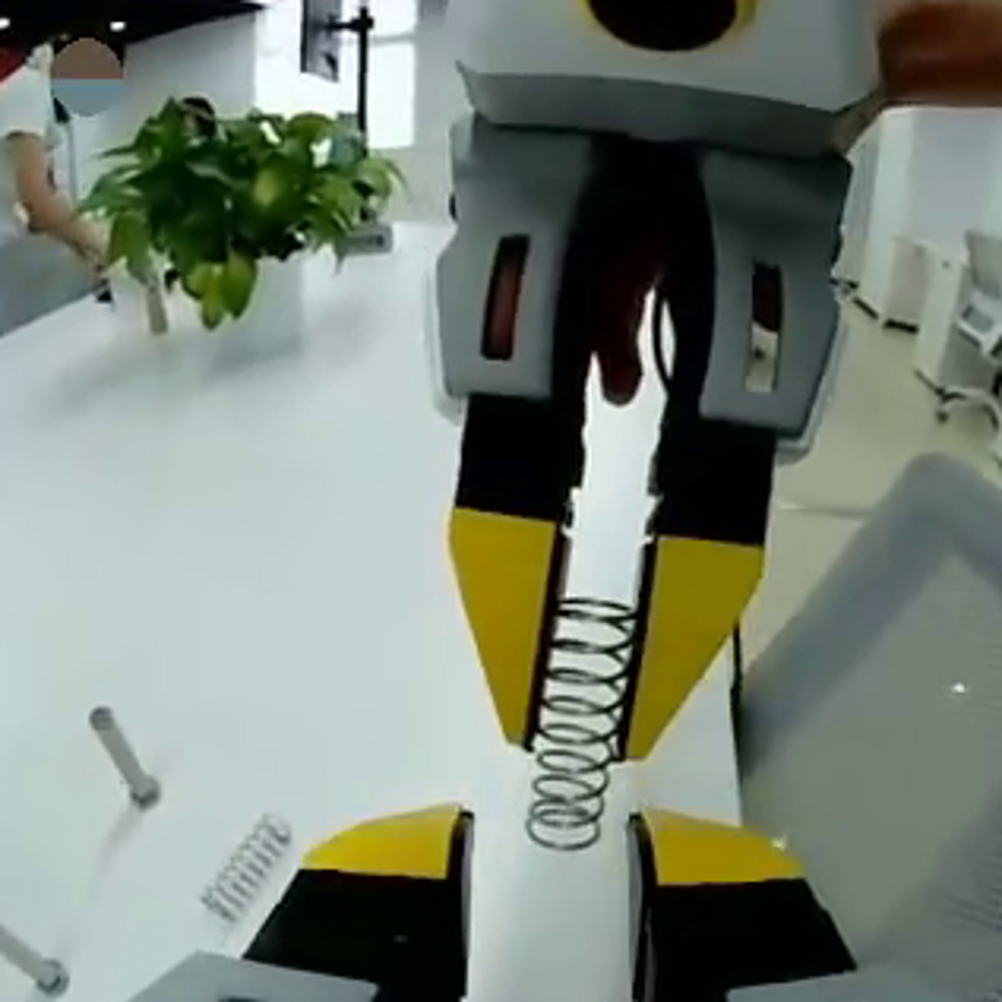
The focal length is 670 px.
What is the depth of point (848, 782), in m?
0.273
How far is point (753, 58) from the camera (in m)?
0.090
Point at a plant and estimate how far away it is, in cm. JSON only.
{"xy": [216, 200], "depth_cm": 59.8}
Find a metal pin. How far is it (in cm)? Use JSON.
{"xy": [146, 791], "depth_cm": 24.6}
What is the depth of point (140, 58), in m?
4.556
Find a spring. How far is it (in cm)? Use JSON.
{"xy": [589, 684], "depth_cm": 12.0}
